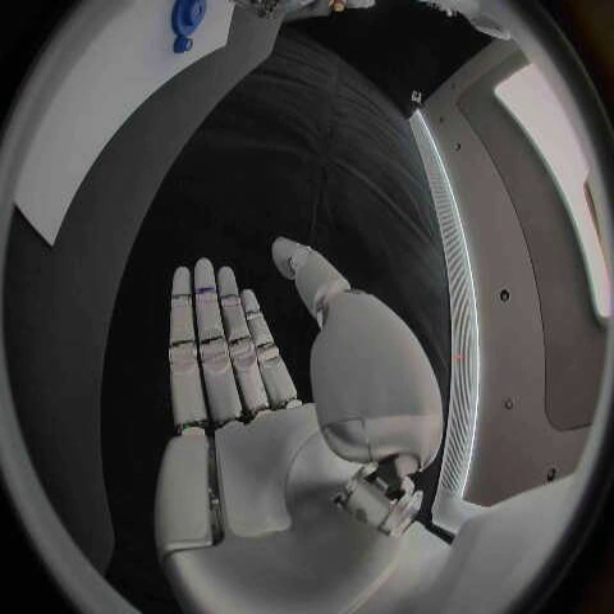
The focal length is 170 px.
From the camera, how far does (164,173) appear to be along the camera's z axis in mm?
207
